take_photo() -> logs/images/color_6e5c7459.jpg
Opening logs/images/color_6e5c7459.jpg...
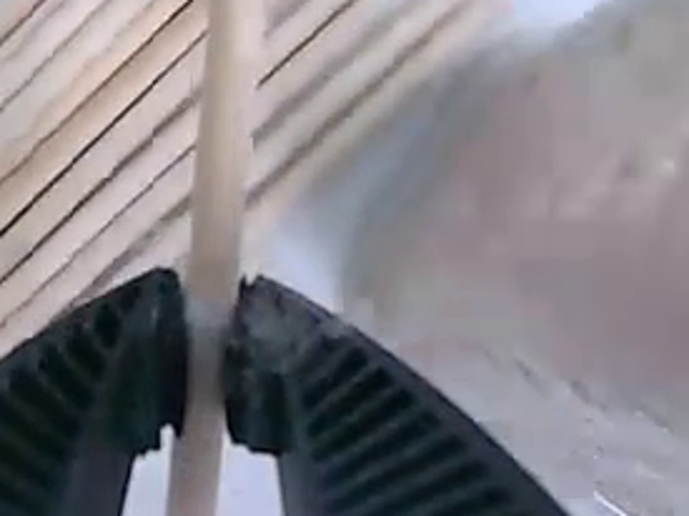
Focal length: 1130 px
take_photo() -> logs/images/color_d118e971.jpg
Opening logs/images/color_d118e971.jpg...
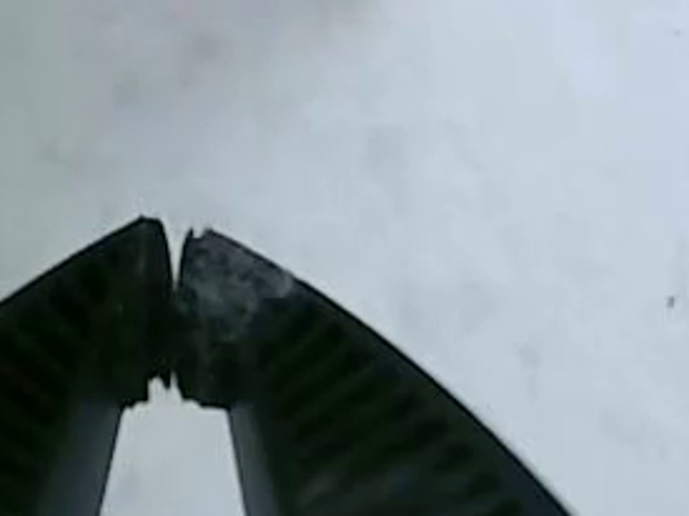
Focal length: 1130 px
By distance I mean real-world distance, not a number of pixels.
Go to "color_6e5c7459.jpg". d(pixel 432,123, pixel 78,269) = 7.2 centimeters.
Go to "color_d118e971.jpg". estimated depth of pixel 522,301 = 20.9 centimeters.
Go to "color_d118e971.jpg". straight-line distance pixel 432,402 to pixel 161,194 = 9.2 centimeters.
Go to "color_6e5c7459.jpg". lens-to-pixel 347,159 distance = 21.3 centimeters.
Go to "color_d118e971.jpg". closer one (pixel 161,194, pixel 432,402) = Pixel 432,402.
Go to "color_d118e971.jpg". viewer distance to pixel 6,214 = 17.5 centimeters.
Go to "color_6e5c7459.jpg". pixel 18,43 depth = 20.0 centimeters.
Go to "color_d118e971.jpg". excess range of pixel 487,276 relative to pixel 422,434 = 10.5 centimeters.
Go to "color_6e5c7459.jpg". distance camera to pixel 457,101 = 21.7 centimeters.
